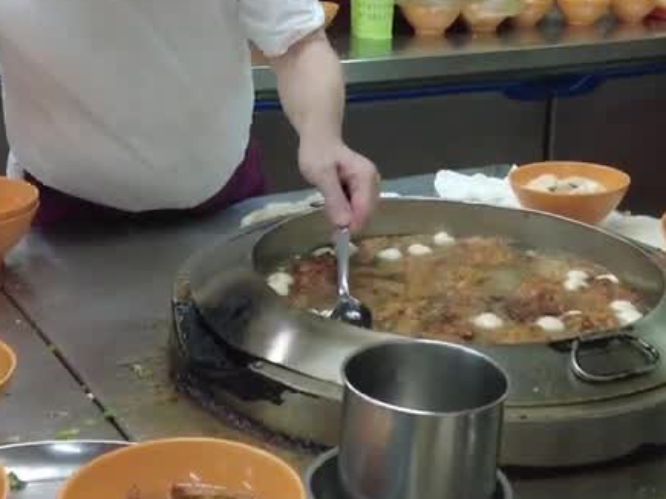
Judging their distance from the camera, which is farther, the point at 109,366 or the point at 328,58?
the point at 328,58

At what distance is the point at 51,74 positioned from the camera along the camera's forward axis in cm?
199

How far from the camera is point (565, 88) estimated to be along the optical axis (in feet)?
12.7

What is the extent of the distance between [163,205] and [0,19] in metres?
0.41

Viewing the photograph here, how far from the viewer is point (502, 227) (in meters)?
1.84

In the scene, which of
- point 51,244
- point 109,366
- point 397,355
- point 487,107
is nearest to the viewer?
point 397,355

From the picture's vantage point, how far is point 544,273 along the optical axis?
5.65 feet

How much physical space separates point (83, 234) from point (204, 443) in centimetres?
94

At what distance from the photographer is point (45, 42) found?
1930 millimetres

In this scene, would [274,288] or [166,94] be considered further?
[166,94]

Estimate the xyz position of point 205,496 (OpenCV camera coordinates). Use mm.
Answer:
(-112, 219, 1092)

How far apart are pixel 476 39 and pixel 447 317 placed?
2408 millimetres

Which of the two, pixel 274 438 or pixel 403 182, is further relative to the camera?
pixel 403 182

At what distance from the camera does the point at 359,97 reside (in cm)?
350

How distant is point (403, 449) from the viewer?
110 centimetres

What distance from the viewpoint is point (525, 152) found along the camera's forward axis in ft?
12.6

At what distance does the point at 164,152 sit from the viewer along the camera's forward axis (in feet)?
6.72

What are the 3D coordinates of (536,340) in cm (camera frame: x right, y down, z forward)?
(25, 11, 147)

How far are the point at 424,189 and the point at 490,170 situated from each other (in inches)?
7.1

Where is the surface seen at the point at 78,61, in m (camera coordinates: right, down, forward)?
(-0.41, -0.30, 1.96)

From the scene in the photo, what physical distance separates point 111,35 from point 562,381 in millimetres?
1005

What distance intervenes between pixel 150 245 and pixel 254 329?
1.93 feet

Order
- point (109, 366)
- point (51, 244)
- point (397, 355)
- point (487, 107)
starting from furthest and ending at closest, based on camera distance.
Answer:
point (487, 107), point (51, 244), point (109, 366), point (397, 355)
